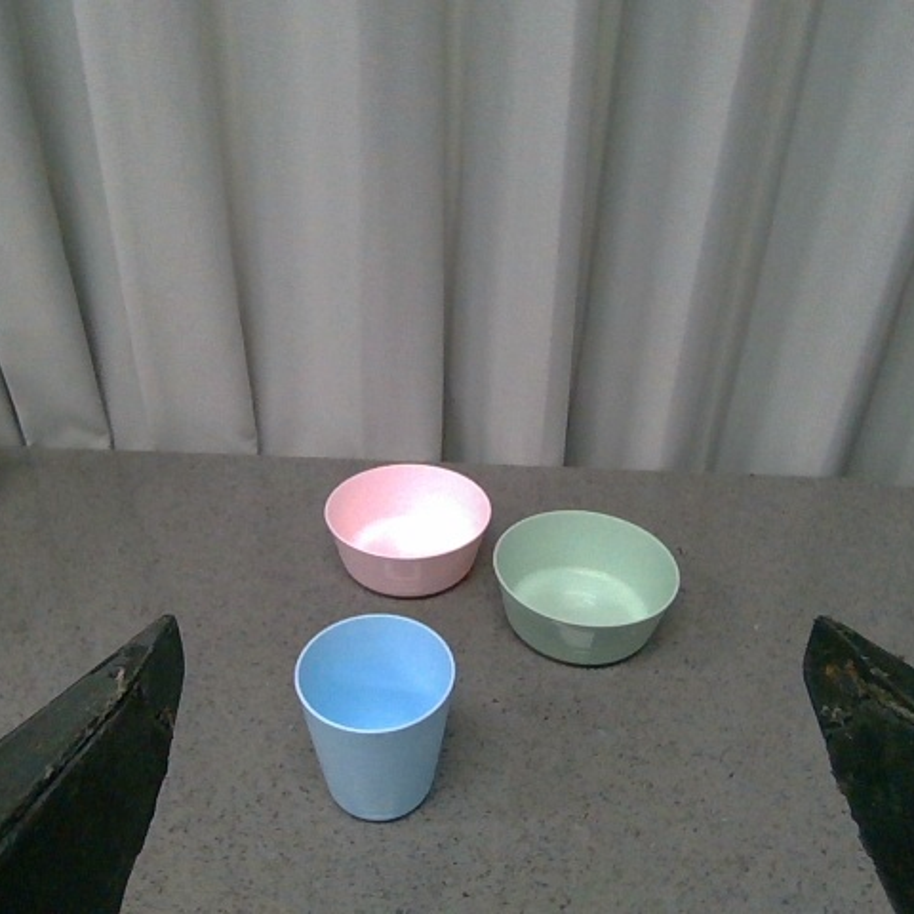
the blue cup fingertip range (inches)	12.9
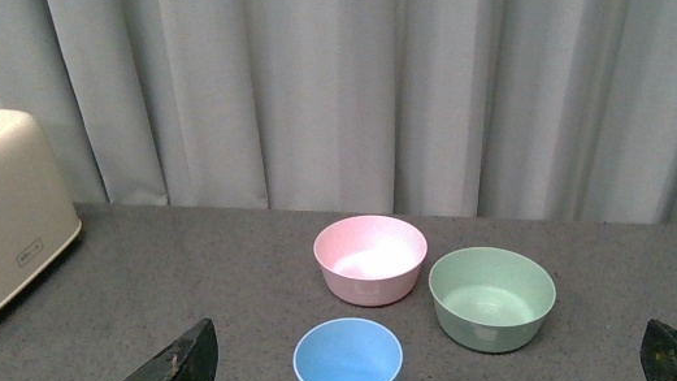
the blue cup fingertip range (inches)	12.9
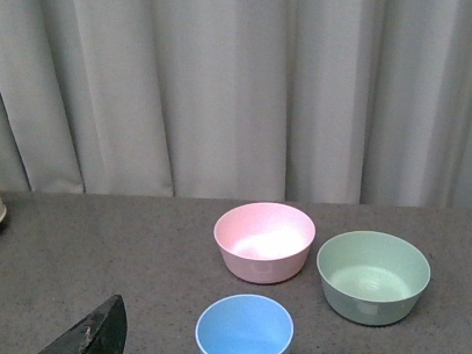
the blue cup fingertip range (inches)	12.9
